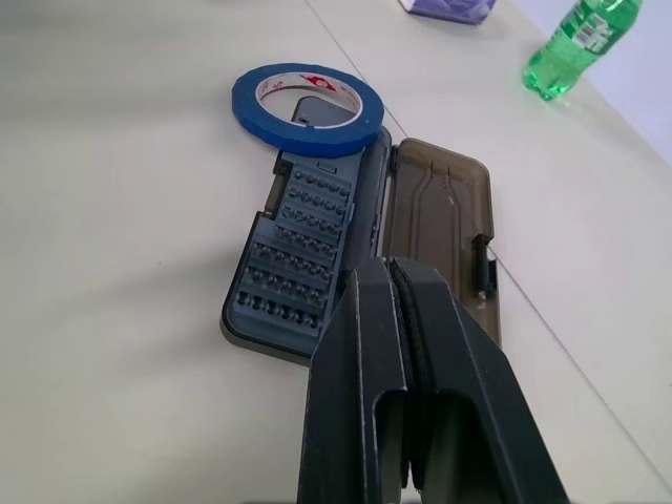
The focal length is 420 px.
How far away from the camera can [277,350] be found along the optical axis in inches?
7.99

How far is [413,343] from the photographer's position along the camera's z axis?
65 mm

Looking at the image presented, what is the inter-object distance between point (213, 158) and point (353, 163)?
9.5 cm

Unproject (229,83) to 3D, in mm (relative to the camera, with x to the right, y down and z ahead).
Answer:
(-78, -127, 310)

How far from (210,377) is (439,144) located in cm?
27.8

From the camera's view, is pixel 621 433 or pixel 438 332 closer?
pixel 438 332

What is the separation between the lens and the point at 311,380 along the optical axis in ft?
0.213

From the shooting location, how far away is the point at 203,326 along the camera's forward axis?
0.208m

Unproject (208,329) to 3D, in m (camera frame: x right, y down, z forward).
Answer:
(-0.063, 0.039, 0.208)

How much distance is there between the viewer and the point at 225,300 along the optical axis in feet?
0.720

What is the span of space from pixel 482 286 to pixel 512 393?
22.8 cm

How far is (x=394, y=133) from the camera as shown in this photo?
353mm

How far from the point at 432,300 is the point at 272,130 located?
0.734ft

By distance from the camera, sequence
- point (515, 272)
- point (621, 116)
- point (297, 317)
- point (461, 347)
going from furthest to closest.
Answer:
point (621, 116)
point (515, 272)
point (297, 317)
point (461, 347)

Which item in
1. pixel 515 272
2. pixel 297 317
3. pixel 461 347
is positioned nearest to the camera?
pixel 461 347

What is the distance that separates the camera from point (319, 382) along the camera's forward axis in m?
0.063

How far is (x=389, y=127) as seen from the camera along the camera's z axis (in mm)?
354

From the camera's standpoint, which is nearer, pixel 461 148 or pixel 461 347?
pixel 461 347

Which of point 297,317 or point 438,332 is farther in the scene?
point 297,317

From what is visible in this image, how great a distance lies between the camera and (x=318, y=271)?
232 millimetres

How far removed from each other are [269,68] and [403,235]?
172 mm

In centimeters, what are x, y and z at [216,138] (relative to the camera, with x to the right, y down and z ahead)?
(-7.8, -7.6, 27.8)

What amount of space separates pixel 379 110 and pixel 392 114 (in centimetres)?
5.7
